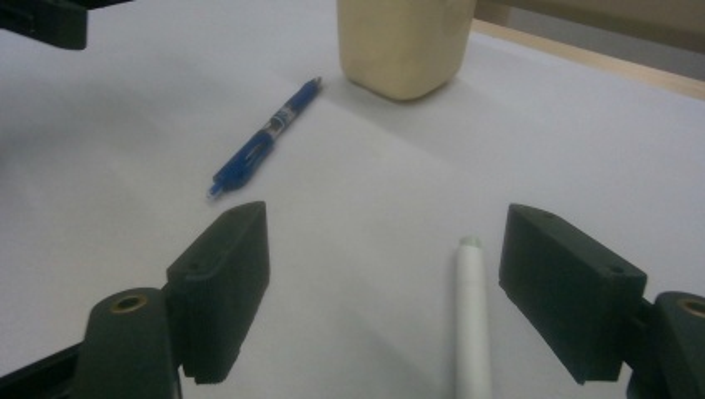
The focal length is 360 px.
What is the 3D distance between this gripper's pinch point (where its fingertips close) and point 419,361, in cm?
6.9

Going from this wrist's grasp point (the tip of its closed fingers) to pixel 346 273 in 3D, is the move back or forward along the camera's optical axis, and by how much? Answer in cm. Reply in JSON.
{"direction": "forward", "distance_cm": 6.2}

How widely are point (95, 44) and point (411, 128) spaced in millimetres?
341

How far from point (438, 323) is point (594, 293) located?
3.73 inches

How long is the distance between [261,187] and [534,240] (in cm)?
16.4

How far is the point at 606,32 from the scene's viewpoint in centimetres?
134.7

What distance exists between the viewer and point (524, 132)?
258 mm

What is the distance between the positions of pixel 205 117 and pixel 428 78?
16.9 centimetres

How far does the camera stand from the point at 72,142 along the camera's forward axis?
0.817 ft

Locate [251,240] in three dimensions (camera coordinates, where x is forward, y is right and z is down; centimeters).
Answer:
(8.8, -2.4, 1.0)

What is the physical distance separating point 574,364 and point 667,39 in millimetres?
1665

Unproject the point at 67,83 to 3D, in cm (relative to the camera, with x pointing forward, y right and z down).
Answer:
(30.8, -24.4, -9.9)

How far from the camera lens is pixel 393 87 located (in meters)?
0.271

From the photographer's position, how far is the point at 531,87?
305 millimetres

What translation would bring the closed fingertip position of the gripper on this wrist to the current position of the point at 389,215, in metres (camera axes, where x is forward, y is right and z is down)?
(0.088, 0.012, 0.002)

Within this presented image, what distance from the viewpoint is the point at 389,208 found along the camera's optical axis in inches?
8.04

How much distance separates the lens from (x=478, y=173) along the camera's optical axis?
0.226m

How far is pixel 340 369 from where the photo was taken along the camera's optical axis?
0.142m

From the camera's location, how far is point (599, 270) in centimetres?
6.8

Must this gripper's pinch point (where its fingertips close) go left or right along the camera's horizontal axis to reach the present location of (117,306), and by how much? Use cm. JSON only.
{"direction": "left", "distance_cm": 5.0}

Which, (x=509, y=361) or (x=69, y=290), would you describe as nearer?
(x=509, y=361)

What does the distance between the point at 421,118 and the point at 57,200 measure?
23.9 centimetres

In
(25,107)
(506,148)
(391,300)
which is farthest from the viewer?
(25,107)

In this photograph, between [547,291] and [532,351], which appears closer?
[547,291]

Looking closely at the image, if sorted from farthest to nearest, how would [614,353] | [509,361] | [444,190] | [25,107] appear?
[25,107] > [444,190] > [509,361] > [614,353]

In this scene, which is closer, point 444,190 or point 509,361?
point 509,361

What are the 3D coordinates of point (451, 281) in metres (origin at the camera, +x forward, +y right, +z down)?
(0.170, 0.047, 0.039)
